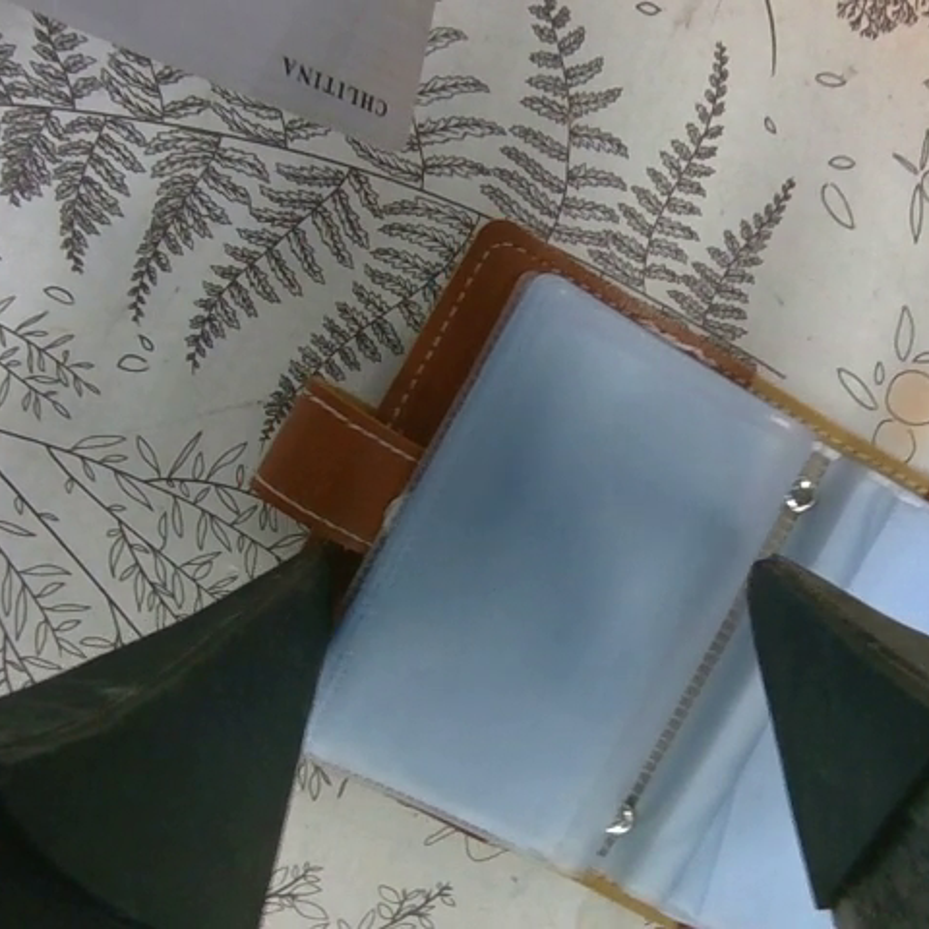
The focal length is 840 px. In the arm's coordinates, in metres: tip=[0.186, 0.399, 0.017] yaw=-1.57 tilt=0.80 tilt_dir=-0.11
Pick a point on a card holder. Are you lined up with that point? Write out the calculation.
Card holder: pixel (568, 473)
Where the gripper would land if lowered vertically: (539, 576)
Offset right in the image ≈ 0.005 m
Offset up in the image ≈ 0.019 m
Image right, in the arm's axes = (cos(yaw), sin(yaw)) = (cos(-1.57), sin(-1.57)) = (0.001, -1.000)
Image up, in the arm's axes = (-sin(yaw), cos(yaw)) = (1.000, 0.001)
Move = offset right · image right + offset up · image up = 0.005 · (0.001, -1.000) + 0.019 · (1.000, 0.001) = (0.019, -0.005) m
Target = tip + move = (0.186, 0.399) + (0.019, -0.005) = (0.205, 0.394) m
Length of the move = √(0.019² + (-0.005)²) = 0.01965 m
Lined up (within 0.02 m)? 0.01965 < 0.02, so yes
